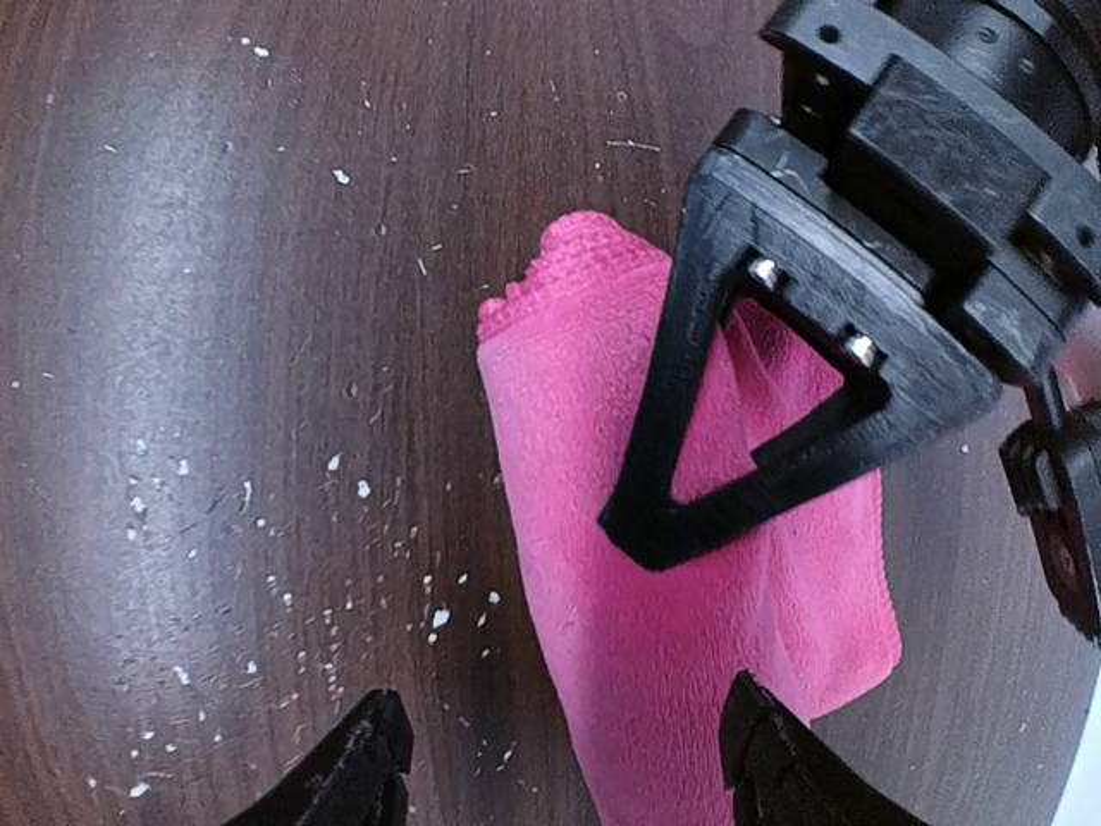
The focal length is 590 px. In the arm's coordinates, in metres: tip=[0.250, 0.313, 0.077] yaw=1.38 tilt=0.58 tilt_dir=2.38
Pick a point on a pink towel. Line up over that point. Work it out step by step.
Pink towel: pixel (644, 649)
Where the gripper would land: (492, 625)
Offset right in the image ~ 0.024 m
Offset up in the image ~ 0.005 m (measured in the arm's xy plane; from this camera angle, the point appears below the landing spot)
Image right, in the arm's axes = (cos(yaw), sin(yaw)) = (cos(1.38), sin(1.38)) = (0.190, 0.982)
Image up, in the arm's axes = (-sin(yaw), cos(yaw)) = (-0.982, 0.190)
Move = offset right * image right + offset up * image up = 0.024 * (0.190, 0.982) + 0.005 * (-0.982, 0.190) = (0.000, 0.025) m
Target = tip + move = (0.250, 0.313) + (0.000, 0.025) = (0.250, 0.338) m
Length of the move = sqrt(0.000**2 + 0.025**2) = 0.025 m
Lined up to begin with (within 0.02 m)? 0.025 >= 0.02, so no
